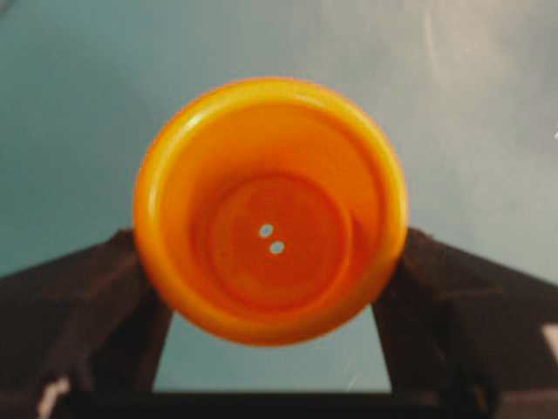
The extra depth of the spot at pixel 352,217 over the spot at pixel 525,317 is 5.2 centimetres.
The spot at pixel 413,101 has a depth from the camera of 31.4 centimetres.
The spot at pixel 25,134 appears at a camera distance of 29.8 centimetres.
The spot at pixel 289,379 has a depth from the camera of 28.2 centimetres.
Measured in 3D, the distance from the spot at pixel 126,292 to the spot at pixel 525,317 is 7.3 centimetres.
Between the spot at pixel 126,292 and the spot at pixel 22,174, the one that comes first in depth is the spot at pixel 126,292.
